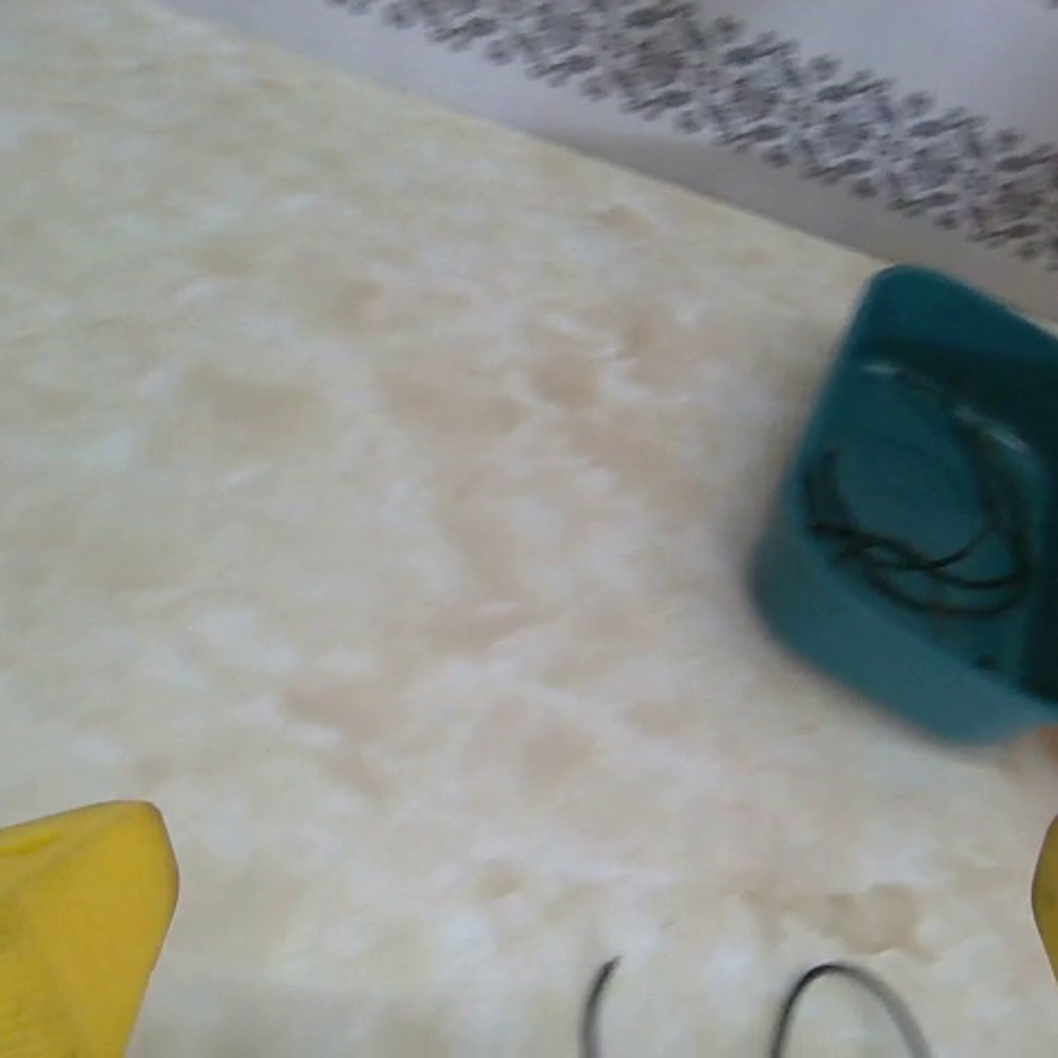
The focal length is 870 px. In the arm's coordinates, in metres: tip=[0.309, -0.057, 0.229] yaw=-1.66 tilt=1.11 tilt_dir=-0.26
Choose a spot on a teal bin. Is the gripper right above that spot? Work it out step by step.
Teal bin: at (948, 560)
Where the gripper would land: (377, 1043)
Offset right in the image ≈ 0.249 m
Offset up in the image ≈ 0.221 m
Image right, in the arm's axes = (cos(yaw), sin(yaw)) = (cos(-1.66), sin(-1.66)) = (-0.089, -0.996)
Image up, in the arm's axes = (-sin(yaw), cos(yaw)) = (0.996, -0.089)
Move = offset right × image right + offset up × image up = 0.249 × (-0.089, -0.996) + 0.221 × (0.996, -0.089) = (0.198, -0.268) m
Goal = tip + move = (0.309, -0.057) + (0.198, -0.268) = (0.507, -0.325) m
Length of the move = √(0.198² + (-0.268)²) = 0.333 m
Lined up (within 0.02 m)? 0.333 ≥ 0.02, so no
